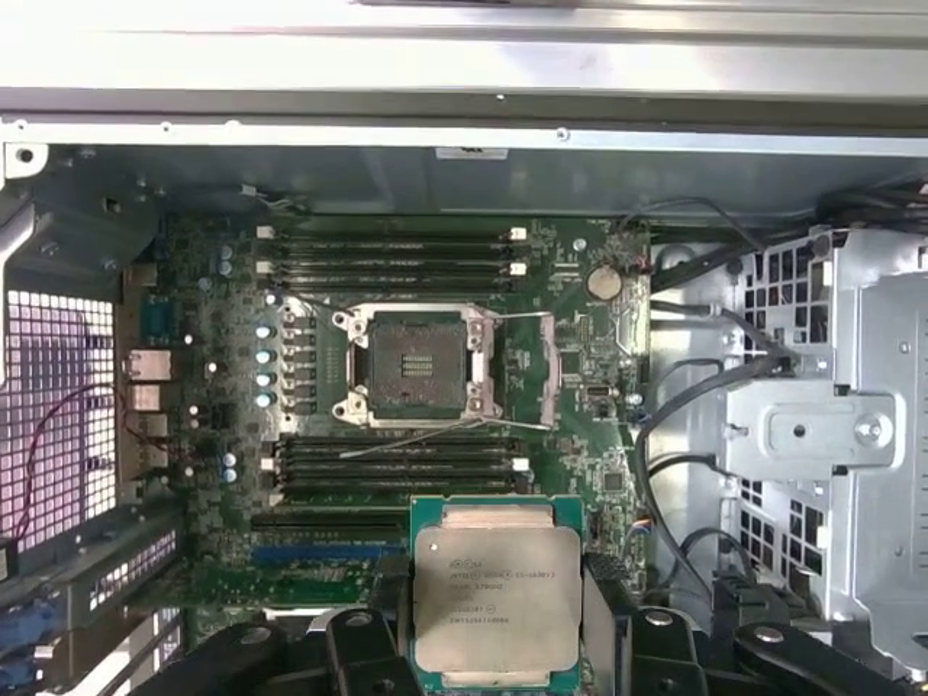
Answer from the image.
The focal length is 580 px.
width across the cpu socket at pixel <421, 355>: 9 centimeters
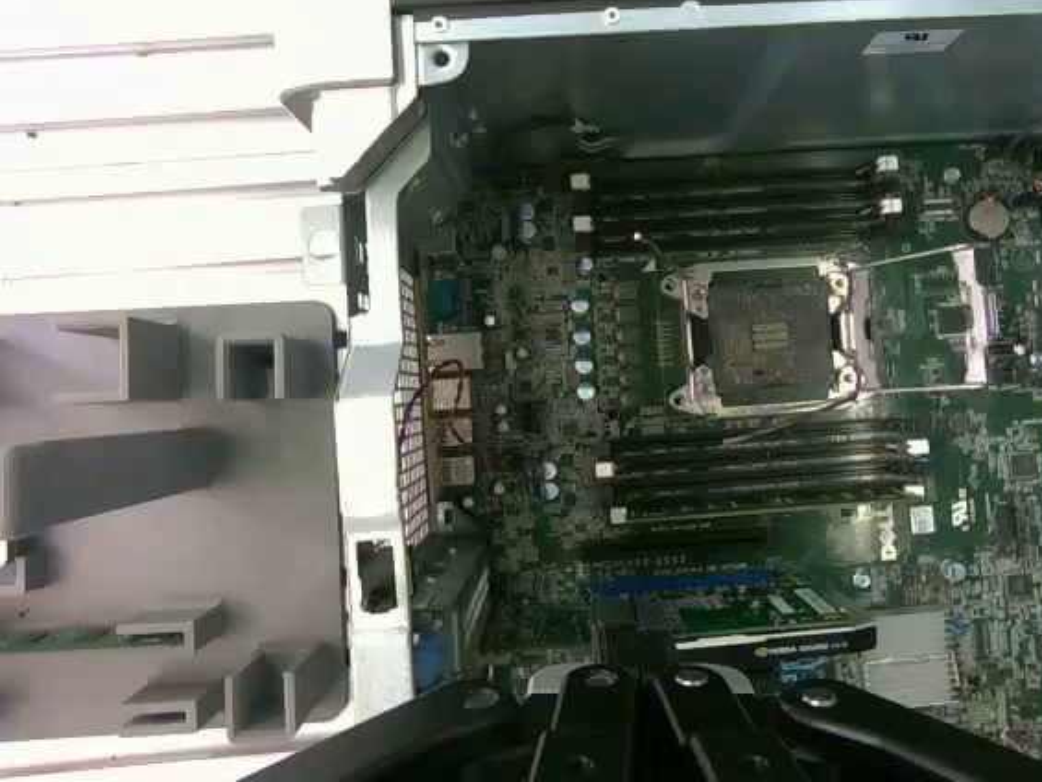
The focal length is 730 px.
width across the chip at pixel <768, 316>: 6 centimeters
